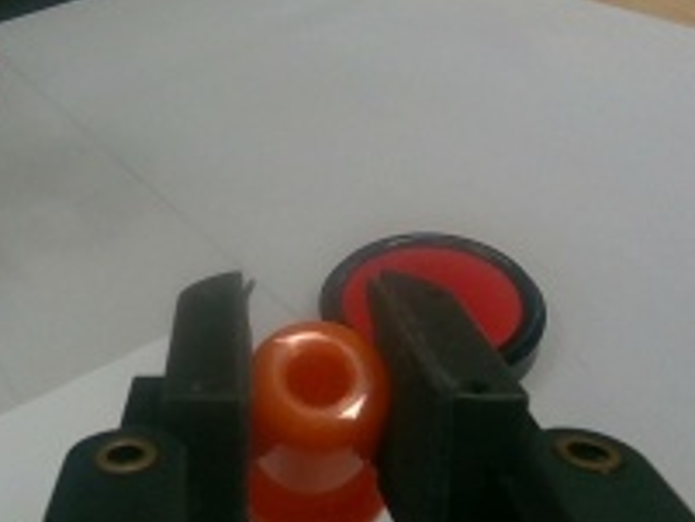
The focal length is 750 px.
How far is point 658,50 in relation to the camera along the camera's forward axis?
0.413 meters

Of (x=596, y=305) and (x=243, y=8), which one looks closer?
(x=596, y=305)

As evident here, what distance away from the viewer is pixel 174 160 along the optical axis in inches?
13.31

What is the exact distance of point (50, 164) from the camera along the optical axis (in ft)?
1.105

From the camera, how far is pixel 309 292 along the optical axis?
264 millimetres

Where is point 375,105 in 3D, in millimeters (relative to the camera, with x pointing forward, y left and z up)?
(374, -12, 75)

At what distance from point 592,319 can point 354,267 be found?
0.254ft

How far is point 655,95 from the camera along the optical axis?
0.374m

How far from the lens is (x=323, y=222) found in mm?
297

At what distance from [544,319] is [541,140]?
0.435 ft

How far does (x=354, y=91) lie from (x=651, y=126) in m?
0.136

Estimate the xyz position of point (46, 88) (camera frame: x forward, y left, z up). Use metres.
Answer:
(0.399, 0.166, 0.096)

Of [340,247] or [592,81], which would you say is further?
[592,81]

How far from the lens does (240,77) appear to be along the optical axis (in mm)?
402

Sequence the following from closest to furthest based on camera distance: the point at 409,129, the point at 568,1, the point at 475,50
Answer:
the point at 409,129 < the point at 475,50 < the point at 568,1

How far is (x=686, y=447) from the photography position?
0.693ft

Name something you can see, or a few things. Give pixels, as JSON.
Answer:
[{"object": "small orange bottle", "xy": [316, 437]}]

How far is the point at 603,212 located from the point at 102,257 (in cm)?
19.1
